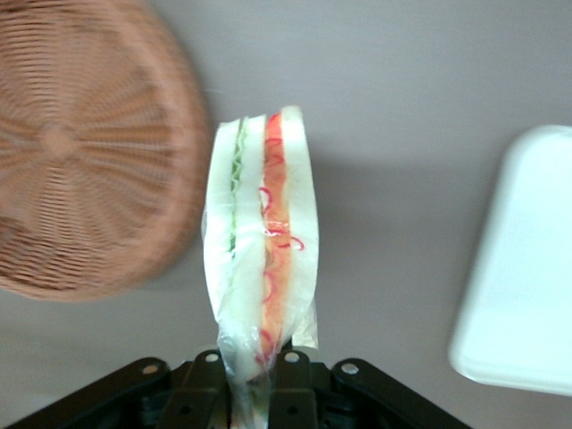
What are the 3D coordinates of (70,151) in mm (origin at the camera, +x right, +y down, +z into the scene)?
(-205, -64, 323)

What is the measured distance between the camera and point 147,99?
0.992 feet

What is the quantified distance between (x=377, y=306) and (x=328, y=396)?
10.73 inches

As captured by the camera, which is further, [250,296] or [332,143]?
[332,143]

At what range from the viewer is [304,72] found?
0.299 meters

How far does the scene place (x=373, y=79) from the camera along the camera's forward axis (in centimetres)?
29.6

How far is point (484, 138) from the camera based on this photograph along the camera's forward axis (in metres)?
0.304

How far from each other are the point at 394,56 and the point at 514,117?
0.116 m

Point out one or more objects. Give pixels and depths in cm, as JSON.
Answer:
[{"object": "basket", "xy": [79, 152], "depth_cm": 32.3}]

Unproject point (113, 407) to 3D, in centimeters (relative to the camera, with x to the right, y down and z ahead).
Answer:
(-4.8, 5.1, 9.3)

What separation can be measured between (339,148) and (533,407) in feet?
1.198

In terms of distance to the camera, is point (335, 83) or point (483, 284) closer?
point (335, 83)

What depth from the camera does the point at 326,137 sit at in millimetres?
314

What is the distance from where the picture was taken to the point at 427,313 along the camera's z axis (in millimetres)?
362

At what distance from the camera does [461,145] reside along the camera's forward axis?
1.008 feet

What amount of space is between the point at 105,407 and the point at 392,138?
0.288 metres

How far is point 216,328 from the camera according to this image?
15.30 inches

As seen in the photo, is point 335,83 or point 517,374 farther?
point 517,374
